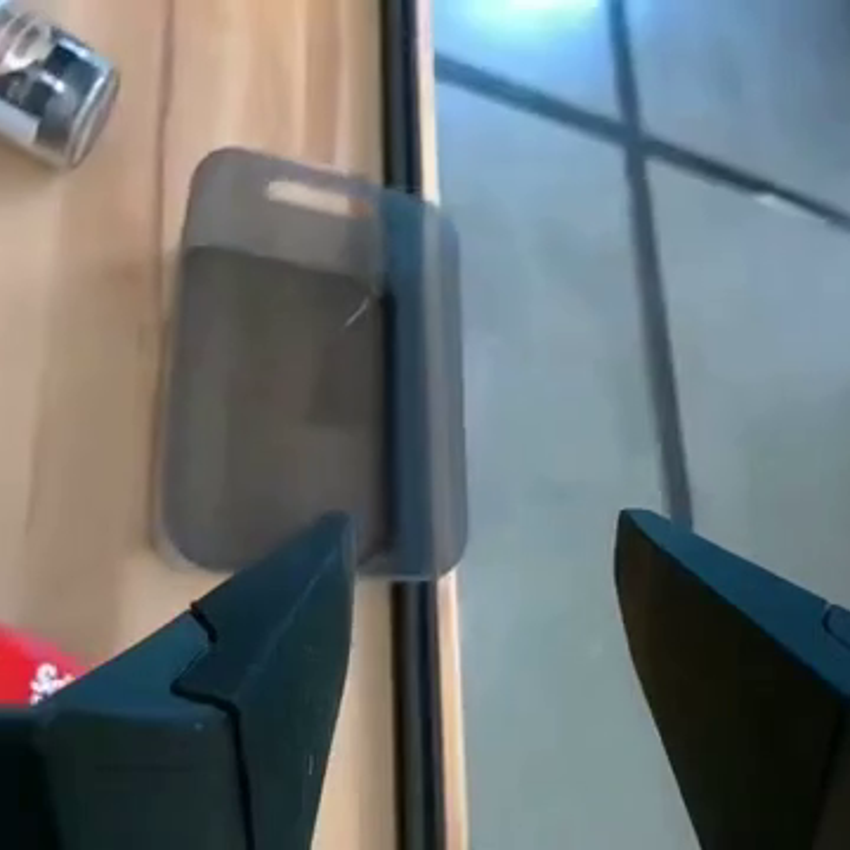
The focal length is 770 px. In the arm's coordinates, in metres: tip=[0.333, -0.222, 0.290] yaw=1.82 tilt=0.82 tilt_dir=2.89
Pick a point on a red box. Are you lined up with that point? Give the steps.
Red box: pixel (5, 671)
Going straight down, the gripper lands at: (162, 647)
Gap right in the image ≈ -0.062 m
Gap up in the image ≈ -0.014 m
Image right, in the arm's axes = (cos(yaw), sin(yaw)) = (cos(1.82), sin(1.82)) = (-0.247, 0.969)
Image up, in the arm's axes = (-sin(yaw), cos(yaw)) = (-0.969, -0.247)
Move = gap right * image right + gap up * image up = -0.062 * (-0.247, 0.969) + (-0.014) * (-0.969, -0.247) = (0.029, -0.057) m
New position = tip + move = (0.333, -0.222) + (0.029, -0.057) = (0.362, -0.279) m
Length of the move = sqrt(0.029^2 + (-0.057)^2) = 0.064 m
Lined up (within 0.02 m)? 0.064 >= 0.02, so no
